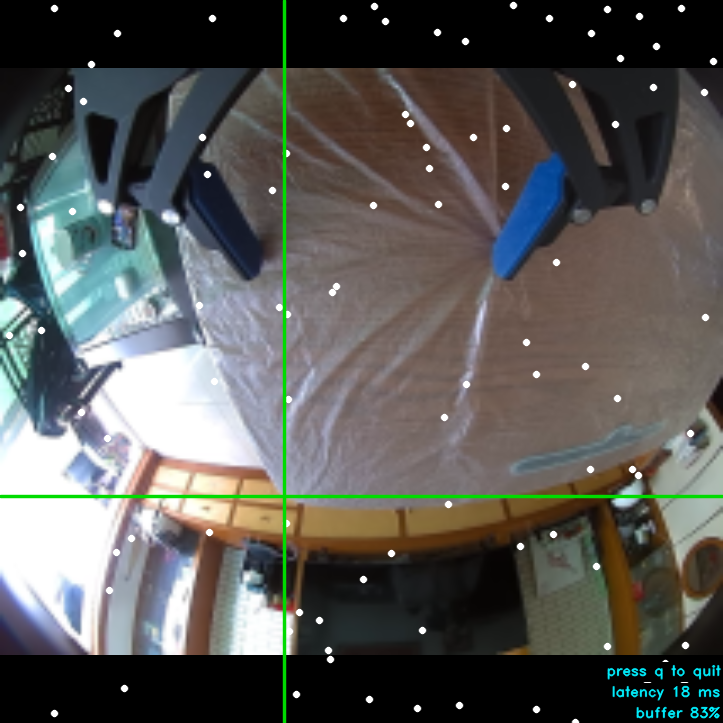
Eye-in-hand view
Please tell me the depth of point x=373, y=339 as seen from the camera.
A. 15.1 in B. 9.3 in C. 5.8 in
C. 5.8 in
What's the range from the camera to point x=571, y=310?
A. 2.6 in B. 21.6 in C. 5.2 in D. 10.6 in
C. 5.2 in
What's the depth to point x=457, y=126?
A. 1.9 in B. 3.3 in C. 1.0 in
B. 3.3 in
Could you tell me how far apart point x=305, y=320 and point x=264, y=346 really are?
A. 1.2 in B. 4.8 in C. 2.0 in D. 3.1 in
A. 1.2 in
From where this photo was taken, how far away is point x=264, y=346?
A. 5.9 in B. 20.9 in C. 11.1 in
A. 5.9 in
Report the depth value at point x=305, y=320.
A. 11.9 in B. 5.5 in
B. 5.5 in
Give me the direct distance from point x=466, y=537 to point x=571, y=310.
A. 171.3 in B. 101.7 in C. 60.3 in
C. 60.3 in
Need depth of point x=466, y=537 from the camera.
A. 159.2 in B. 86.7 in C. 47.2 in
C. 47.2 in
